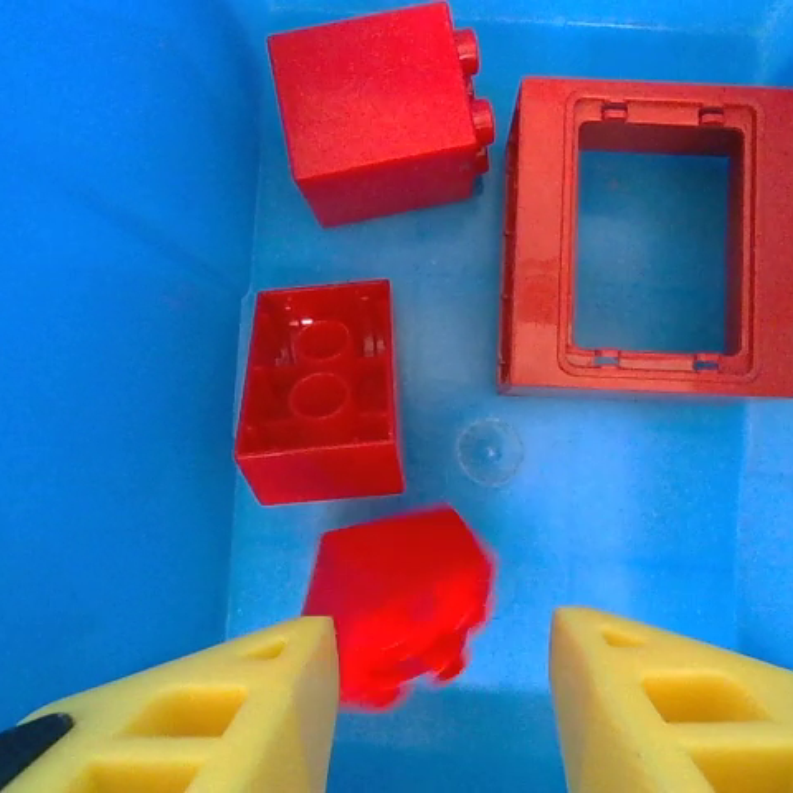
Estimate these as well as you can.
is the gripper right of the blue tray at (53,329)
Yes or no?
yes

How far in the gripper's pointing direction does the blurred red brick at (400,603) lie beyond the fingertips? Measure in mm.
About 25 mm along the axis.

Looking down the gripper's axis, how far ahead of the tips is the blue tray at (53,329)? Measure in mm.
The blue tray at (53,329): 11 mm.

